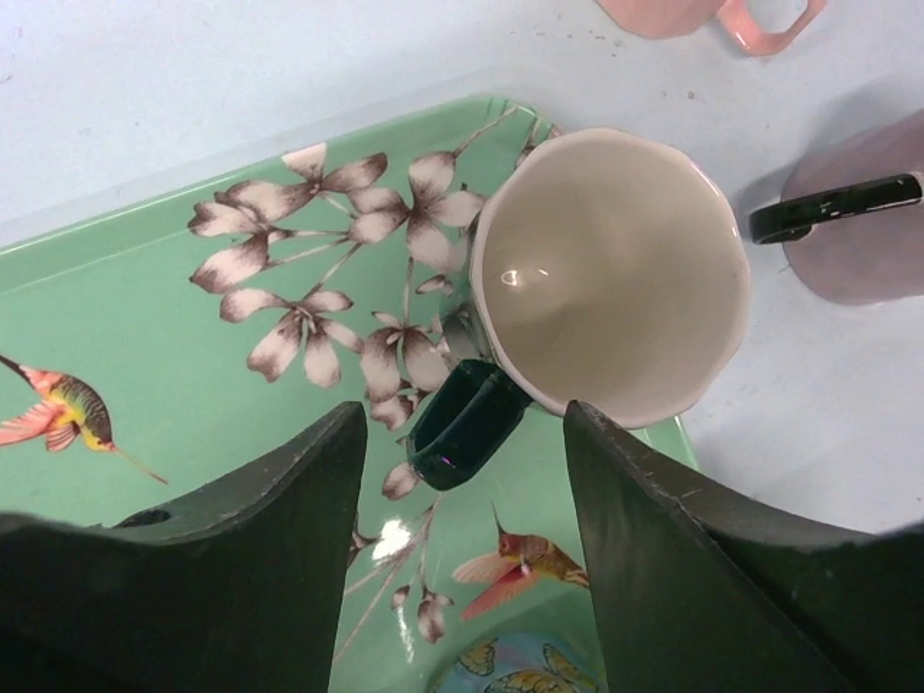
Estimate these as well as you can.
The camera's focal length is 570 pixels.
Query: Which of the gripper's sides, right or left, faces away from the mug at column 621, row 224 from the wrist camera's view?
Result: Left.
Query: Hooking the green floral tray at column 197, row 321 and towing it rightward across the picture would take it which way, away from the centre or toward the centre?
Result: Toward the centre.
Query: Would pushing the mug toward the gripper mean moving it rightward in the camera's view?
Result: No.
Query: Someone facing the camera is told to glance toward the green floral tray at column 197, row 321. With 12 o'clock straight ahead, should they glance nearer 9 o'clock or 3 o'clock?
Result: 3 o'clock.
